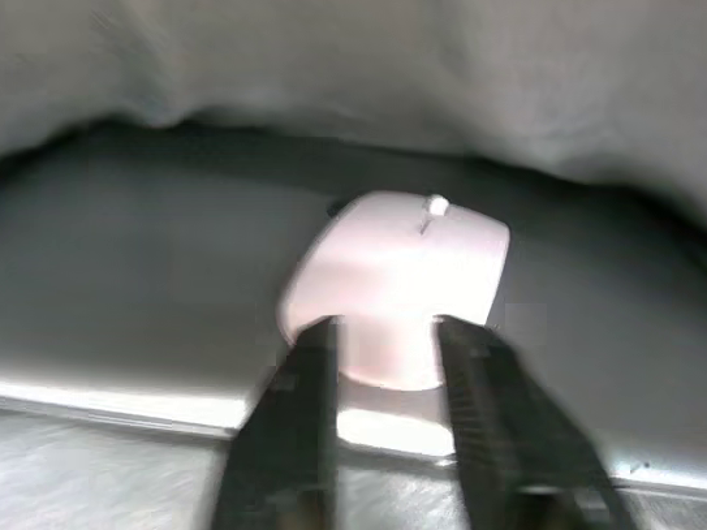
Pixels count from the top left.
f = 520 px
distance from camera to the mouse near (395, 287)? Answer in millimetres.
About 134 millimetres.
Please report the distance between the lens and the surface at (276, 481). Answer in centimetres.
About 6.1 centimetres from the camera.
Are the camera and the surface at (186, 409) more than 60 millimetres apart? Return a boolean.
True
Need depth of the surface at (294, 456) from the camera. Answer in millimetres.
64 millimetres, roughly.
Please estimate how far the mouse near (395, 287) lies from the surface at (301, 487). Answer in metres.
Somewhere around 0.079 metres.
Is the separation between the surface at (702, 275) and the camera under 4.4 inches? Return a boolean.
False
